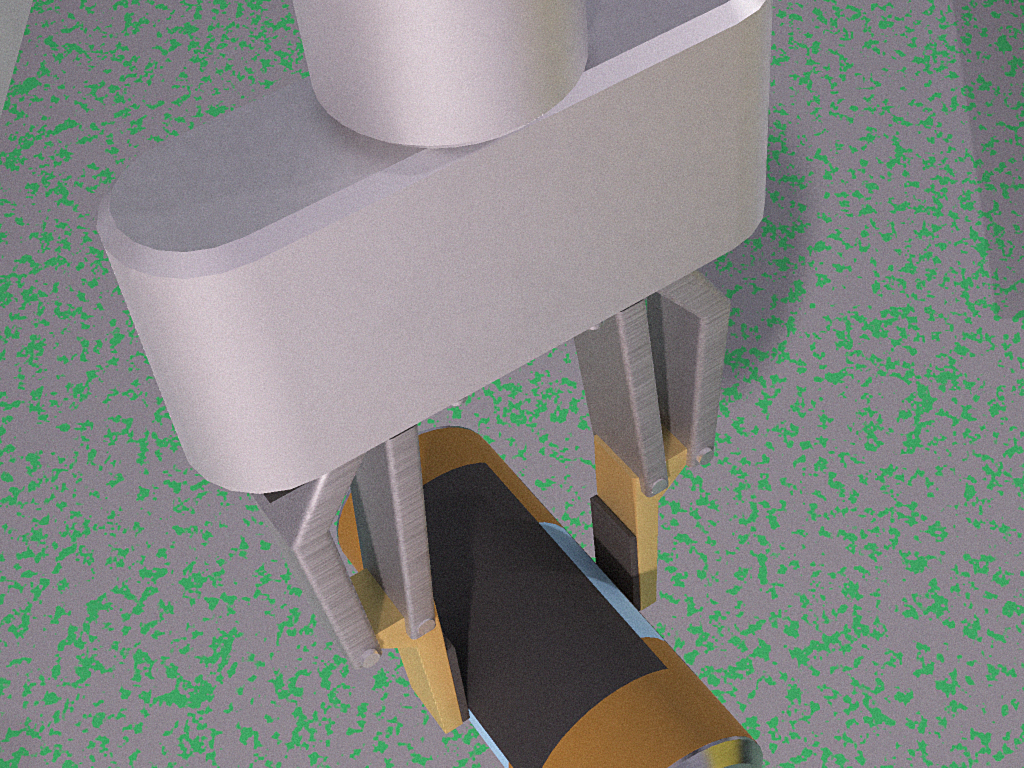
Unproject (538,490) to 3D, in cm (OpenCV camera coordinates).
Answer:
(1.0, 4.0, 57.8)

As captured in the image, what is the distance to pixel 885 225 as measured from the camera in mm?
632

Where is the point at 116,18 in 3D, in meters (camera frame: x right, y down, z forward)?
(-0.175, -0.162, 0.678)

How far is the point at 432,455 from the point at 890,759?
0.712ft

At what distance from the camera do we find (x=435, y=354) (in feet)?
0.952

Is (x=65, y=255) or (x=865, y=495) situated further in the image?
(x=65, y=255)

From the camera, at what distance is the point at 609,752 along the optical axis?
0.363 meters

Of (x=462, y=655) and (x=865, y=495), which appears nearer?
(x=462, y=655)

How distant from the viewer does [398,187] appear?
0.260m

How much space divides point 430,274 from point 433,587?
0.489ft

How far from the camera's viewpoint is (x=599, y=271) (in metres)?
0.303

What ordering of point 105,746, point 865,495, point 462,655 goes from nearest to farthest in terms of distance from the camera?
point 462,655 < point 105,746 < point 865,495

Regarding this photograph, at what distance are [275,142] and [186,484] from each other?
332 mm

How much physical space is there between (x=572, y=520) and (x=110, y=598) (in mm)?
172

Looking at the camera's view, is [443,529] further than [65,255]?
No

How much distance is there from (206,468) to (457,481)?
0.451ft

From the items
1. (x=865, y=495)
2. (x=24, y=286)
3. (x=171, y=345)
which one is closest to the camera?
(x=171, y=345)

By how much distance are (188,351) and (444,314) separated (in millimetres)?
49

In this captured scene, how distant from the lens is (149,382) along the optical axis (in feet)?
1.961

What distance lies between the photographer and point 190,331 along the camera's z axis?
0.850 feet

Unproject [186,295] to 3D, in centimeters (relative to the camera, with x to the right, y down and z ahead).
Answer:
(-5.4, -1.5, 25.2)

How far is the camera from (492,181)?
27.1 cm

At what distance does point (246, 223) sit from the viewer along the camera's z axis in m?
0.253
